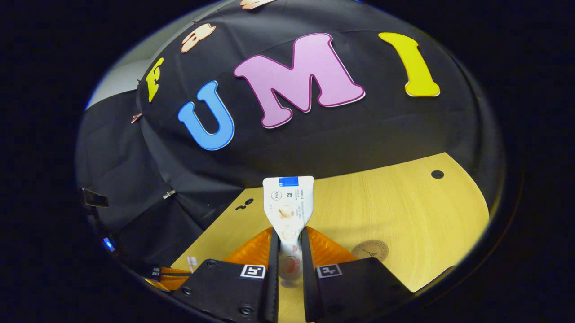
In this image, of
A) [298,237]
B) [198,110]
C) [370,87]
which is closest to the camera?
[298,237]

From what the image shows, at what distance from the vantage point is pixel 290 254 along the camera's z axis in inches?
4.27

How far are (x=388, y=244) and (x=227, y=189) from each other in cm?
79.4

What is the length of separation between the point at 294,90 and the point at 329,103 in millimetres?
119

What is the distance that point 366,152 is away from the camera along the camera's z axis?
1.599 ft

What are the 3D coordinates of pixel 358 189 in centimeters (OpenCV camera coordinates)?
(25.1, 9.5, 46.5)

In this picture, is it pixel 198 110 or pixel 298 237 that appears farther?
pixel 198 110

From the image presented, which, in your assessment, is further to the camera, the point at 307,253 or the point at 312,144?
the point at 312,144

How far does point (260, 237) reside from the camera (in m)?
0.115

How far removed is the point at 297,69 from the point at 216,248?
30.94 inches

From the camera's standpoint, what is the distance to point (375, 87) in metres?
0.322

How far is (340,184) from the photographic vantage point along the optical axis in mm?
542

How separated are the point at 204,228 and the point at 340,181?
0.972 metres

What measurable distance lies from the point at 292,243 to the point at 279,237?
0.014 meters

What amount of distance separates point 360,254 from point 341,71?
55.9cm

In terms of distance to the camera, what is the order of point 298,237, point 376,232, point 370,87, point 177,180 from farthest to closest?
1. point 177,180
2. point 370,87
3. point 376,232
4. point 298,237

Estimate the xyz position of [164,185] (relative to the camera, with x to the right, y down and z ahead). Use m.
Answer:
(-0.762, 0.143, 0.641)

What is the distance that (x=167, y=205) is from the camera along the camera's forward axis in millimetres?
643

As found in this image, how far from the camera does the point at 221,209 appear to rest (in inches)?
31.55

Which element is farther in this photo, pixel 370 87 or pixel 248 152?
pixel 248 152

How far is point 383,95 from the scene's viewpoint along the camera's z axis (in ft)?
1.083

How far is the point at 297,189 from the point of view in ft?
0.432

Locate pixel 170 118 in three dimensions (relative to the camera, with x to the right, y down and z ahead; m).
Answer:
(-0.630, -0.288, 0.538)
